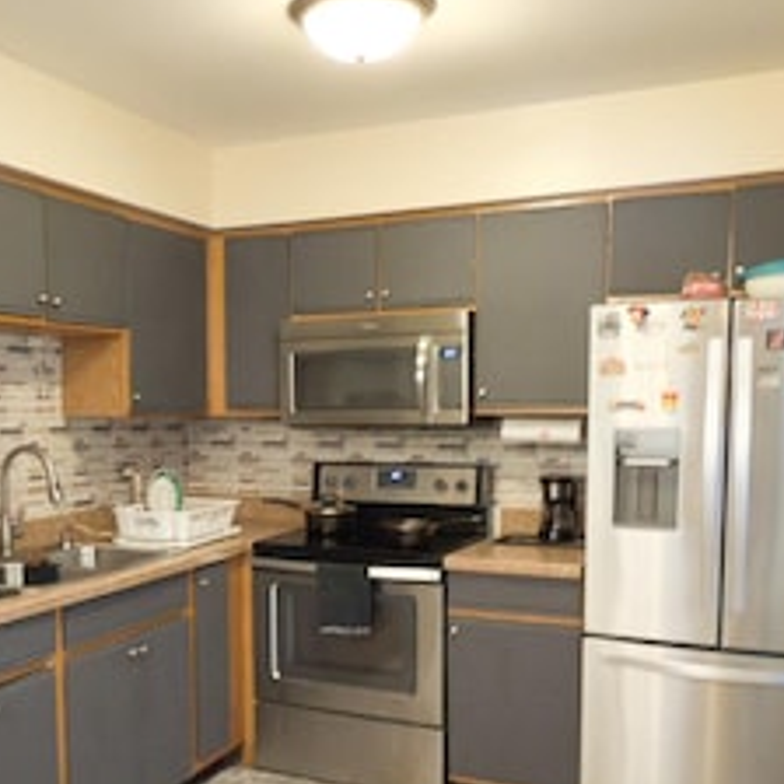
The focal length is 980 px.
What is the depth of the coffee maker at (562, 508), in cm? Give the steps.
Edges: (560, 474), (560, 544)
True size ≈ 26.0 cm
Size in pixels = 544 − 474 = 70 px
Distance from the camera = focal length × true size / size in pixels = 980 × 26.0 / 70 = 364.0 cm
